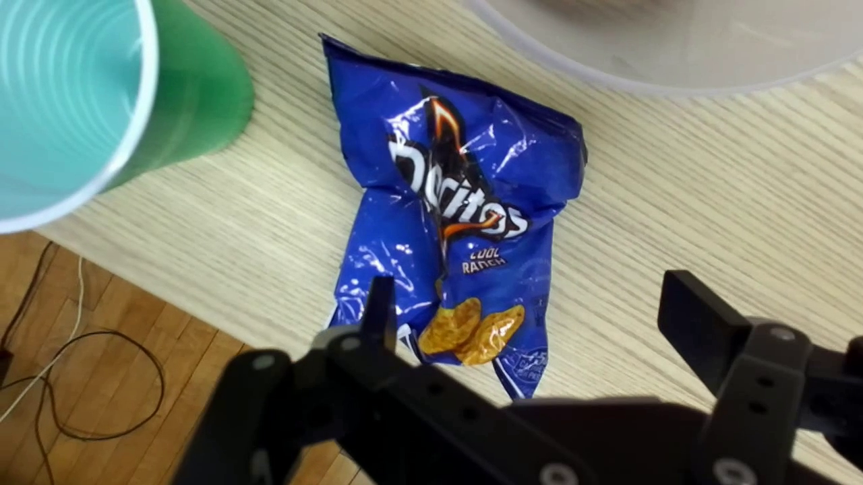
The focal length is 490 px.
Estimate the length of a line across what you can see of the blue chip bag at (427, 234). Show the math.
Physical size ≈ 12.2 cm
Edges: (406, 344), (458, 75)
Size in pixels = sqrt((458 - 406)^2 + (344 - 75)^2) = 274 px
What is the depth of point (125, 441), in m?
1.057
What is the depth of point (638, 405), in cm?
9.2
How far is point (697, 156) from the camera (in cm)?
23.8
